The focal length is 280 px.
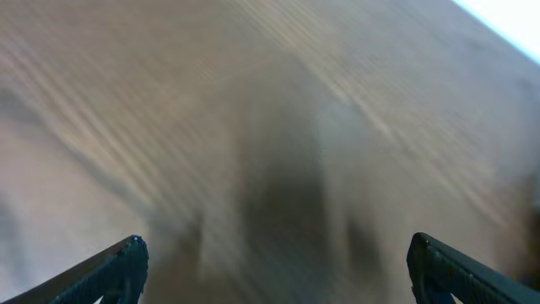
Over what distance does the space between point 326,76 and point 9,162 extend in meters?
0.244

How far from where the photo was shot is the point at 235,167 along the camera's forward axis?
19.5cm

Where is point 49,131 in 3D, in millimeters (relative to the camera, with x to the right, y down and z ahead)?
(-138, -13, 168)

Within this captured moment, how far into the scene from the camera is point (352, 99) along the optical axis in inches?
10.37

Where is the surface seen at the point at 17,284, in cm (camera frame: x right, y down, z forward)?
(-12.4, 6.4, 13.2)

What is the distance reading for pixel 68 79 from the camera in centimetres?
18.7

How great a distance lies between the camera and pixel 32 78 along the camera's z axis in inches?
7.08

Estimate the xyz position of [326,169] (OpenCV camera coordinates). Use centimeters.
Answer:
(4.3, 1.3, 21.7)

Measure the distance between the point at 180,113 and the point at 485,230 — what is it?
0.275 metres

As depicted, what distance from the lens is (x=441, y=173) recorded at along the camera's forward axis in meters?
0.254

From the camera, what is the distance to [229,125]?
0.209m

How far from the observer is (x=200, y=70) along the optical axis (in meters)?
0.224

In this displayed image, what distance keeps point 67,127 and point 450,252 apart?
0.209 m

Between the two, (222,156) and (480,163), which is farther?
(480,163)

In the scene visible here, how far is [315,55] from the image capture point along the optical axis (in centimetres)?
27.7

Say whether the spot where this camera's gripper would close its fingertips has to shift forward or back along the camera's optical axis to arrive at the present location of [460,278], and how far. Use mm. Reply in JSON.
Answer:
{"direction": "back", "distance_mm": 26}

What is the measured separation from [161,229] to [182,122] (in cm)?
7.7

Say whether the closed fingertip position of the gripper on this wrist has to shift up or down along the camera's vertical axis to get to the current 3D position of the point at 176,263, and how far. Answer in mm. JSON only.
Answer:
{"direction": "down", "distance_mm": 30}

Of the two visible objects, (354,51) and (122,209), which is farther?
(354,51)

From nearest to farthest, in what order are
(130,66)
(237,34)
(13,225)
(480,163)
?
1. (13,225)
2. (130,66)
3. (237,34)
4. (480,163)

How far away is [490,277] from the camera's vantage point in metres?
0.063

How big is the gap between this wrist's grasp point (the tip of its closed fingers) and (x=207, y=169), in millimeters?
104

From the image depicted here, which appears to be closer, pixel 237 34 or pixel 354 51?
pixel 237 34

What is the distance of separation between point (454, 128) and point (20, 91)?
0.375 meters

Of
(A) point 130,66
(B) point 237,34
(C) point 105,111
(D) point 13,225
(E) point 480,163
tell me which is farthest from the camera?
(E) point 480,163

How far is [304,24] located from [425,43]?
177 mm

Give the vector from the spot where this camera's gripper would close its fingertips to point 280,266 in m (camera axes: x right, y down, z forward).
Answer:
(0.006, 0.038, 0.078)
